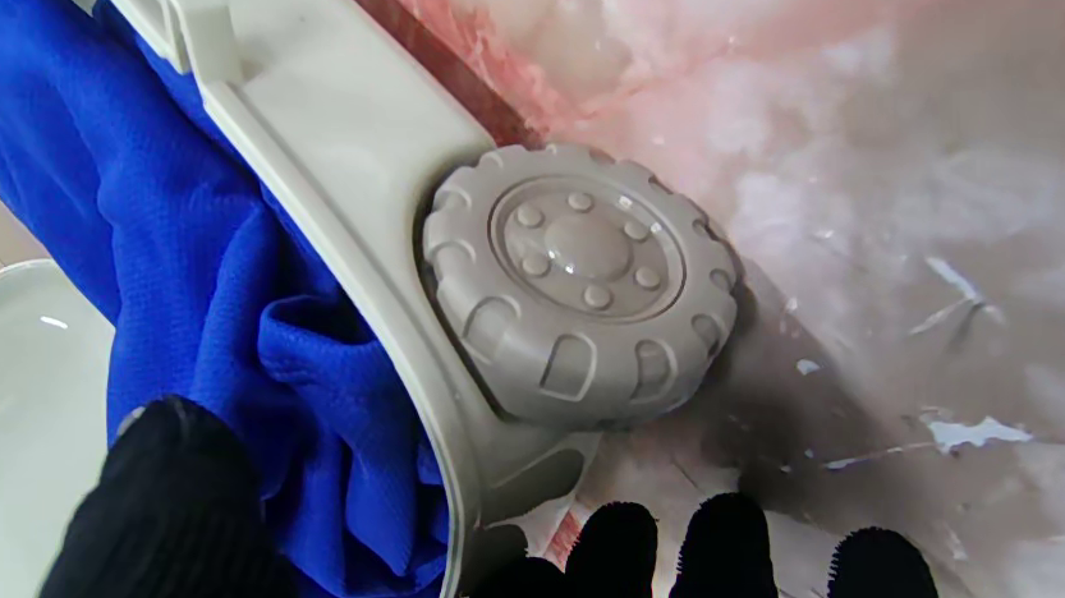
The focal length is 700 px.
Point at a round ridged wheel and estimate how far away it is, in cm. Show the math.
Position in the image: (582, 263)
Edge pixels: (505, 147), (664, 412)
Apparent size = sqrt((664 - 505)^2 + (412 - 147)^2) = 309 px
Real size ≈ 5.3 cm
Depth = focal length * real size / apparent size = 700 * 5.3 / 309 = 12.0 cm
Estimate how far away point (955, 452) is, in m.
0.120
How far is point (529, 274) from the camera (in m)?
0.109
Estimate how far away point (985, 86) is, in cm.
9.2
